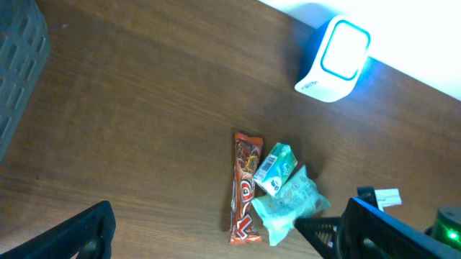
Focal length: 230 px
**Tell the distance of the fingers tips to the green packet at <274, 171>.
a. 11in
b. 6in**
a.

**Do we move right or left to line up with the teal packet at <297, 202>?
a. left
b. right**
b.

**Advance the TCP 10in along its approach direction: would it remain short of the teal packet at <297, 202>?
a. No
b. Yes**
a.

